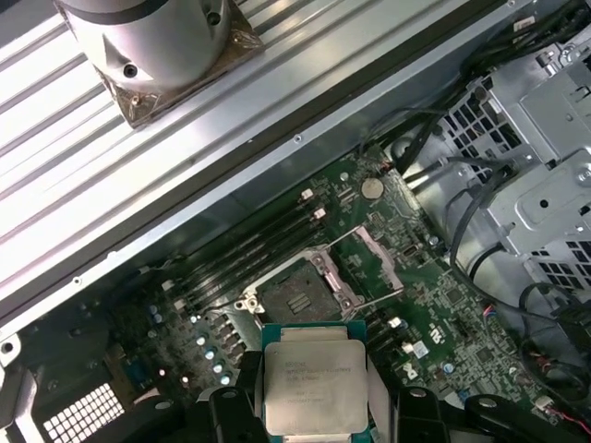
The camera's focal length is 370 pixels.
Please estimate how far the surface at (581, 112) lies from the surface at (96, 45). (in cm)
38.7 cm
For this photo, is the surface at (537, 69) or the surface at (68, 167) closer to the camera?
the surface at (537, 69)
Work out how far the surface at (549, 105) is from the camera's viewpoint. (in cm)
25.9 cm
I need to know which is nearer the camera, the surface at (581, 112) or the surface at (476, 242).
the surface at (581, 112)
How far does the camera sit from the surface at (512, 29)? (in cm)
25.8 cm
